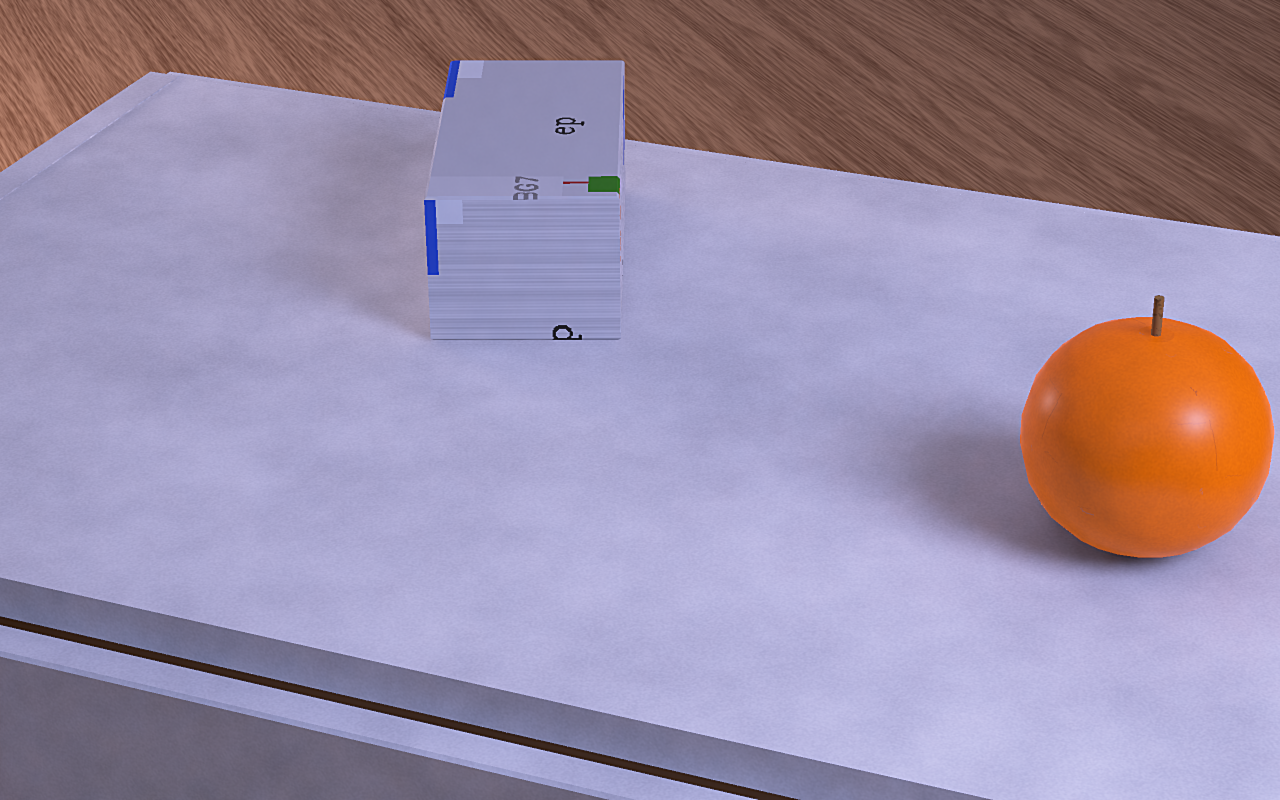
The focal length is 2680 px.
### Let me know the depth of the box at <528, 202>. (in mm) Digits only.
766

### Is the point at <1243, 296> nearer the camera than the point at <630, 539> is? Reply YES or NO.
NO

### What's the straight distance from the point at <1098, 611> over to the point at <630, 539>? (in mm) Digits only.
120

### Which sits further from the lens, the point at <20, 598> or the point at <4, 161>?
point at <4, 161>

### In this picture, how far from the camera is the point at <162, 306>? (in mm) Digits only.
809

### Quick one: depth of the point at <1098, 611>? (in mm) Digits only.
658

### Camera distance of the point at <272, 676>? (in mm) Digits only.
655

